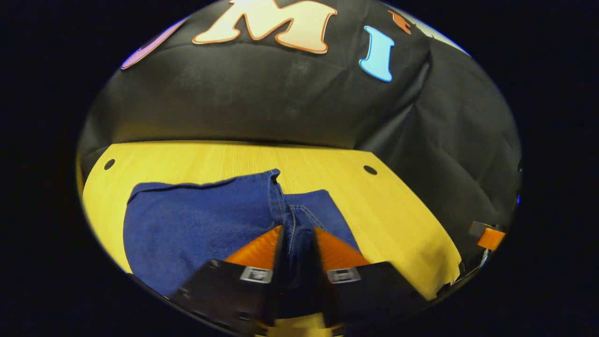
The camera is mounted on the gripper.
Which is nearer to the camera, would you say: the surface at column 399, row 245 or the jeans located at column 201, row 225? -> The closer one is the jeans located at column 201, row 225.
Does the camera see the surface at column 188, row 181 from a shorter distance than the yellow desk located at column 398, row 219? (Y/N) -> Y
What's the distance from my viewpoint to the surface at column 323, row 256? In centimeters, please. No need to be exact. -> It's about 8 centimeters away.
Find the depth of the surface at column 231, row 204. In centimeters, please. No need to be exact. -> Roughly 21 centimeters.
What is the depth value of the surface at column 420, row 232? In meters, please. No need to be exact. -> Around 0.27 meters.
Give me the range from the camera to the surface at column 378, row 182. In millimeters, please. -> 421 millimeters, roughly.
